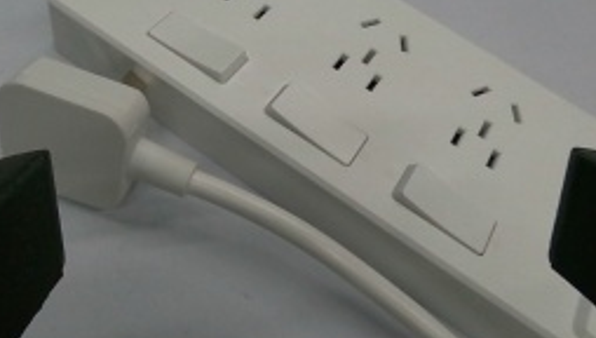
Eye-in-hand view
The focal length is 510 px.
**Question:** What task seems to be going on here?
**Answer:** The gripper seems to be handling or approaching a power strip, perhaps to press a switch or work with the plug.

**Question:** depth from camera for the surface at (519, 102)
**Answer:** 173 mm

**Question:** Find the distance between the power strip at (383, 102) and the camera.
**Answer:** 160 mm

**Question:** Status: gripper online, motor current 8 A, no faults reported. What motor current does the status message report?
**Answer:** The reported motor current is 8 A.

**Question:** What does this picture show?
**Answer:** A white power strip with rocker switches and sockets lies on a pale surface beside a white plug and cable, with dark gripper fingers at the left and right edges.

